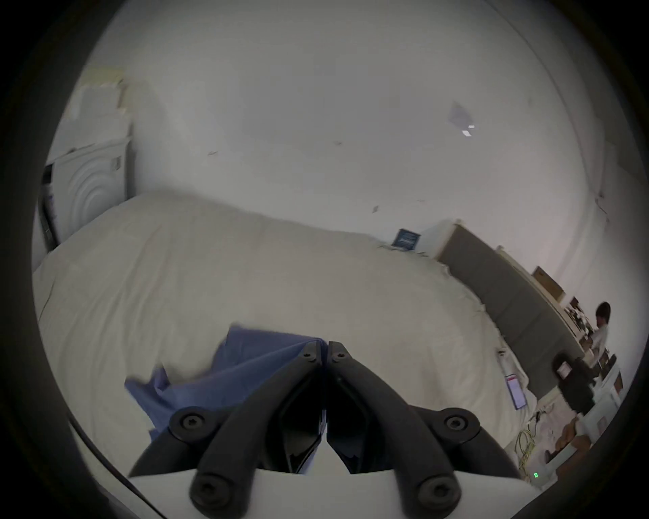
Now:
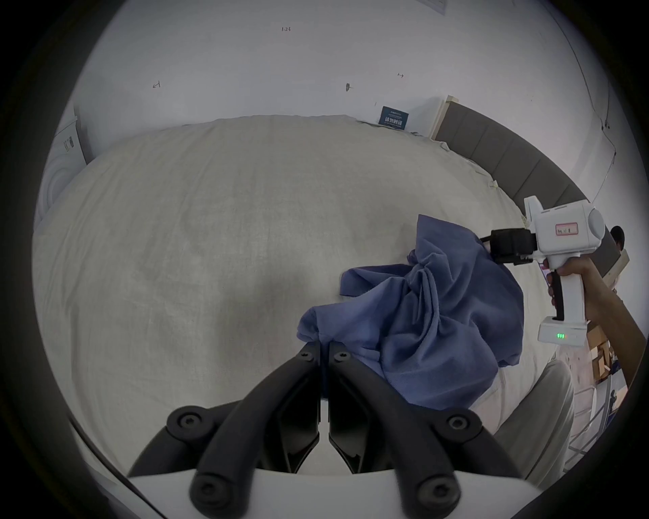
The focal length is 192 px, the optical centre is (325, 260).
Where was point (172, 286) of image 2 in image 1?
hidden
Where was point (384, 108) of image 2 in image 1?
[401, 231]
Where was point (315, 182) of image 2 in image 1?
[347, 334]
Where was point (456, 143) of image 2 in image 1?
[456, 266]
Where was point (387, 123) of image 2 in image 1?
[401, 243]
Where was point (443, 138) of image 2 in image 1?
[446, 260]
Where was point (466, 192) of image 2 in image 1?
[453, 328]
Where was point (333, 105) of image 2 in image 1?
[359, 224]
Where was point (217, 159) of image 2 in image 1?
[274, 291]
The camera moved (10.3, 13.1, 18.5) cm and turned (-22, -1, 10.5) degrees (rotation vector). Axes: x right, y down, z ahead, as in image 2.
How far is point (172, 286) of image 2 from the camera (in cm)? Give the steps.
Match in image 1: hidden, so can't triangulate
Depth by eye ≈ 17.3 cm
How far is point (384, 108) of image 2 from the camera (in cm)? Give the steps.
Match in image 1: (401, 231)
Lens distortion: too large to triangulate
Depth by eye ≈ 81.1 cm
